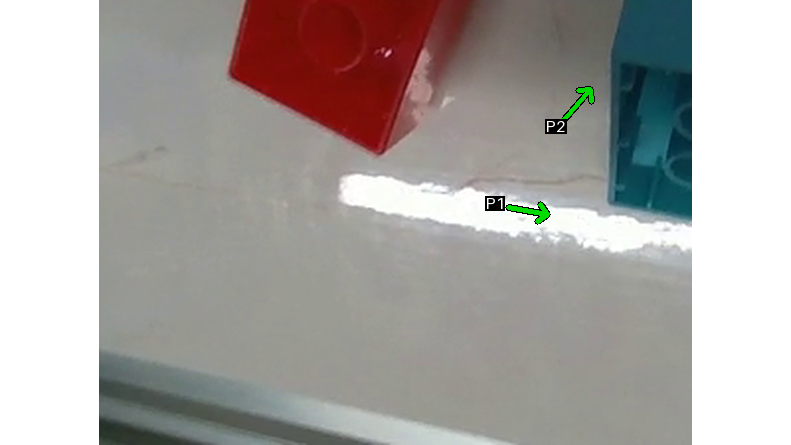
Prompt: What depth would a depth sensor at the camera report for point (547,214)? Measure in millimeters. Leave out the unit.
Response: 155

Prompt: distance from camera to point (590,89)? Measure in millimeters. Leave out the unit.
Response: 142

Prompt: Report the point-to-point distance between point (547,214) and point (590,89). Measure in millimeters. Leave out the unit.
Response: 27

